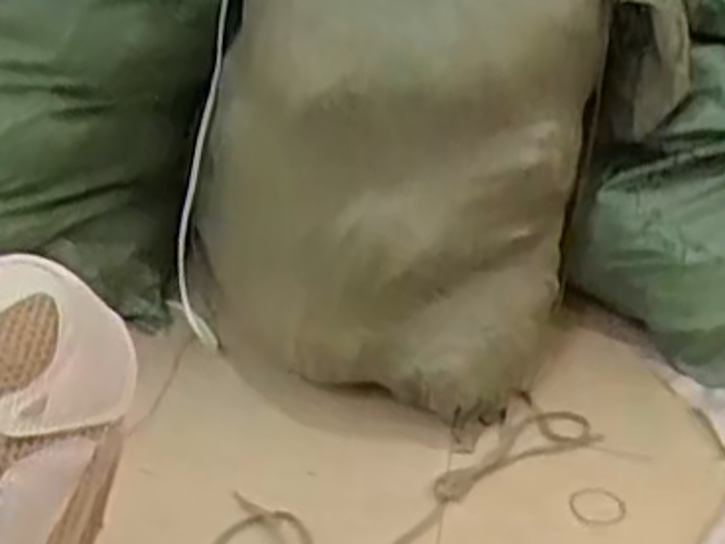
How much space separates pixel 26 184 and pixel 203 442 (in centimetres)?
36.8

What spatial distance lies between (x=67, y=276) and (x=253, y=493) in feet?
2.211

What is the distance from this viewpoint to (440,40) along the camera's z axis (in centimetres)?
101.6

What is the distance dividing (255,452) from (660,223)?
46.8 cm

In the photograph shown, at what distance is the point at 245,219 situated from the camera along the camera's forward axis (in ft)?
3.875

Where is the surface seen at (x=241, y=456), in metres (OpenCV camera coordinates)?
(-0.116, 0.177, 1.085)

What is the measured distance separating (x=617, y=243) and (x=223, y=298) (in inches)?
16.94

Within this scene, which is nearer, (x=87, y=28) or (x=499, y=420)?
(x=499, y=420)

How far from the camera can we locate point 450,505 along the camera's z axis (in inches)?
40.59

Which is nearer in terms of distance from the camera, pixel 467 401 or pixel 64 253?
pixel 467 401

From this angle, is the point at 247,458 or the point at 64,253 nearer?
the point at 247,458

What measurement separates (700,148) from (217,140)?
1.742 feet

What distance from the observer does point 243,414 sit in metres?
1.124

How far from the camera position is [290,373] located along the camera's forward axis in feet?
3.790

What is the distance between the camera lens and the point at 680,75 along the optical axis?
108.3 cm

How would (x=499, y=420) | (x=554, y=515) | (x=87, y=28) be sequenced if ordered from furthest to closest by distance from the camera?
(x=87, y=28), (x=499, y=420), (x=554, y=515)

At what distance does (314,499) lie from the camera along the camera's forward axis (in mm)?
1060

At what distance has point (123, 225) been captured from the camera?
1.270 m

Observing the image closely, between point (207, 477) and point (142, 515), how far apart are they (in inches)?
2.67

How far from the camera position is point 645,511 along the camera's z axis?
3.296ft

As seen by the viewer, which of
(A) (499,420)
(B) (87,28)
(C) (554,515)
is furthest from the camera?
(B) (87,28)

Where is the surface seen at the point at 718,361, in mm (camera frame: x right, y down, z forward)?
(367, 93, 1145)

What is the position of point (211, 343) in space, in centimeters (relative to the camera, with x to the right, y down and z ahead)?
(-16.9, 8.1, 126.8)
